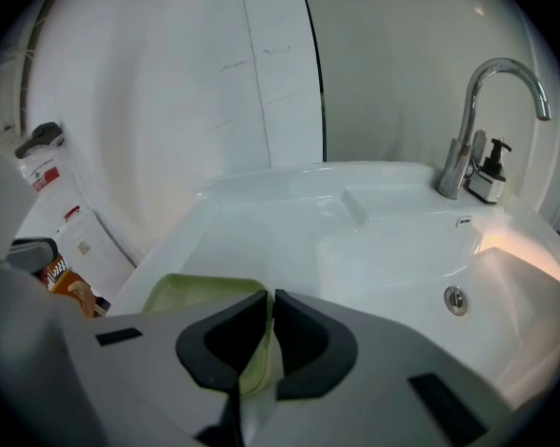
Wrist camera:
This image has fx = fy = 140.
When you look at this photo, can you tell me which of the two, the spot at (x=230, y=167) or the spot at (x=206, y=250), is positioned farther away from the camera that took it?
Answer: Out of the spot at (x=230, y=167) and the spot at (x=206, y=250), the one further from the camera is the spot at (x=230, y=167).
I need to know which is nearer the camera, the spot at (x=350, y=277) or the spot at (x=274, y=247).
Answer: Checking the spot at (x=350, y=277) against the spot at (x=274, y=247), the one with less depth is the spot at (x=350, y=277).
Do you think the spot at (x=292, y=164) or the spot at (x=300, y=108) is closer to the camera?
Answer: The nearer to the camera, of the spot at (x=292, y=164) and the spot at (x=300, y=108), is the spot at (x=300, y=108).
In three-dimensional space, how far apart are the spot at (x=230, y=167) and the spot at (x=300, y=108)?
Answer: The Euclidean distance from the spot at (x=230, y=167) to the spot at (x=300, y=108) measures 16.7 cm.
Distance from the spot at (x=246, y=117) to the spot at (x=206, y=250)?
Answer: A straight line from the spot at (x=206, y=250) to the spot at (x=246, y=117) would be 22.5 cm long.
